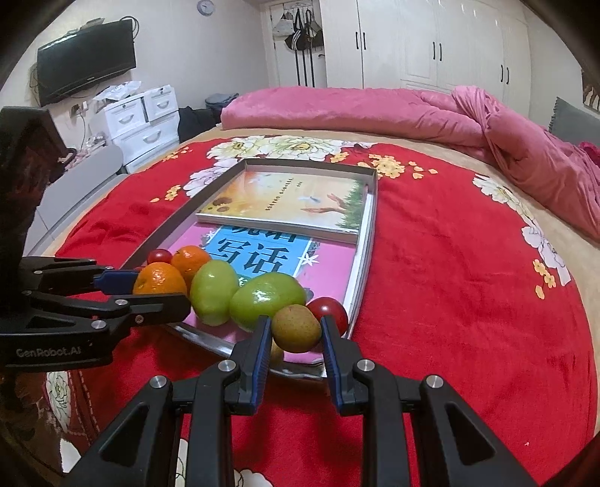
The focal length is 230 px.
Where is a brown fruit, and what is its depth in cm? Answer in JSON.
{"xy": [294, 327], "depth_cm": 10.9}
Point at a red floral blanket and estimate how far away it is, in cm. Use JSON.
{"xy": [471, 298], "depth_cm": 16.8}
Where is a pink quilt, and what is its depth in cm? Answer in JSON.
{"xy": [467, 120], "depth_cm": 45.2}
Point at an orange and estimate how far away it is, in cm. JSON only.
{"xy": [159, 278], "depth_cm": 12.9}
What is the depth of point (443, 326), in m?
0.15
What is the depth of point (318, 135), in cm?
56.8
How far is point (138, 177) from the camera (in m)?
0.44
